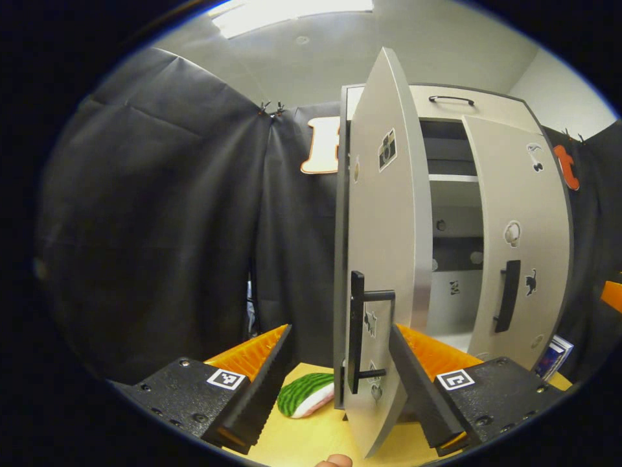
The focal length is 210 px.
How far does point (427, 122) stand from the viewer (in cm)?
35.0

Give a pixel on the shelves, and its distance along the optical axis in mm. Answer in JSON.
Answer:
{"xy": [451, 181], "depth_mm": 335}

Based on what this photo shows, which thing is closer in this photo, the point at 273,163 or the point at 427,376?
the point at 427,376

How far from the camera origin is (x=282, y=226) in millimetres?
761

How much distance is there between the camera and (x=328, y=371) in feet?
2.145

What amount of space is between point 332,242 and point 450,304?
0.456 m

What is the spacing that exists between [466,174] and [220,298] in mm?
908

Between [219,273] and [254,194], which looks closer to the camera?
[219,273]

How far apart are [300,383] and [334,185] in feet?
2.744

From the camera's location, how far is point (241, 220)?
692mm

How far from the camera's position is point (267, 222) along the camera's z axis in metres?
0.764

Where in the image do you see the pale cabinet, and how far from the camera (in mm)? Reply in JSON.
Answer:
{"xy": [448, 97], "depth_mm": 315}

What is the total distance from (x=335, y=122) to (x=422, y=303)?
0.802 meters

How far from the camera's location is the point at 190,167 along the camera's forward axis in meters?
0.473

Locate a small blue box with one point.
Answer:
(554, 353)

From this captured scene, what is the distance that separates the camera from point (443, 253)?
1.707ft

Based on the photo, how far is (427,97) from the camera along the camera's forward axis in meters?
0.340

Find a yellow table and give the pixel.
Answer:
[305, 441]

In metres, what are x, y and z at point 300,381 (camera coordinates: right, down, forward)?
(-0.068, 0.623, 0.592)

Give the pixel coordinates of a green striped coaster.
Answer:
[305,392]

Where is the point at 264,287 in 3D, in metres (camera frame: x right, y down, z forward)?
(-0.183, 0.227, 0.749)

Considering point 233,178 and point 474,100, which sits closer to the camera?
point 474,100
